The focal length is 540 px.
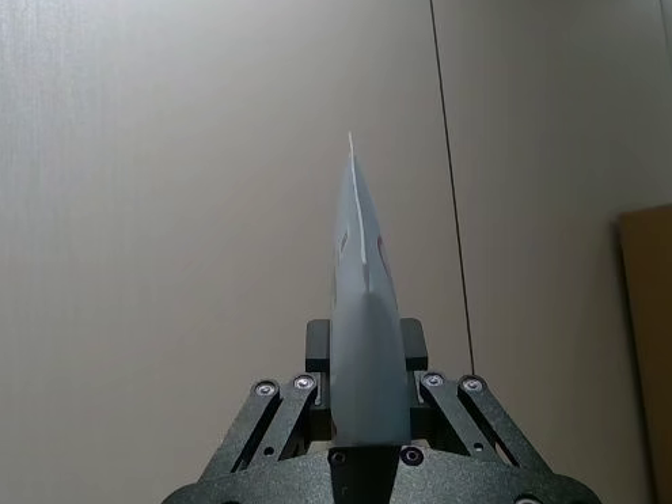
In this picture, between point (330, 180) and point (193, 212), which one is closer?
point (193, 212)

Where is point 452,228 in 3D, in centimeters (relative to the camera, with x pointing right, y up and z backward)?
(14.1, 2.8, -64.2)

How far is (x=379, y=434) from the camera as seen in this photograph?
143 mm

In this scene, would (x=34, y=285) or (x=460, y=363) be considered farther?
(x=460, y=363)

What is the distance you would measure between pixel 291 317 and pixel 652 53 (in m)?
1.192

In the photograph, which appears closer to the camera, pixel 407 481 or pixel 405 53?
pixel 407 481

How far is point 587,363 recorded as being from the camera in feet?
2.682

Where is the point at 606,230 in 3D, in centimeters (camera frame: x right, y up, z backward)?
(47.4, 3.8, -92.3)

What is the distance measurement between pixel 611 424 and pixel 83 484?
31.00 inches

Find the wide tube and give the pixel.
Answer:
(361,290)

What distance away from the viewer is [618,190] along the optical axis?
0.979 m

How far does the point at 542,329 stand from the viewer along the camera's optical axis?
2.448ft

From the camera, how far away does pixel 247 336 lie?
17.54 inches

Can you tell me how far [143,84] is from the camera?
0.413 m

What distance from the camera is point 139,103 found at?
0.409 m

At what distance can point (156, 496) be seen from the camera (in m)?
0.381

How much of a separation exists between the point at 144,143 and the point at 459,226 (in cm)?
39.0

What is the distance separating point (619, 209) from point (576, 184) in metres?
0.169
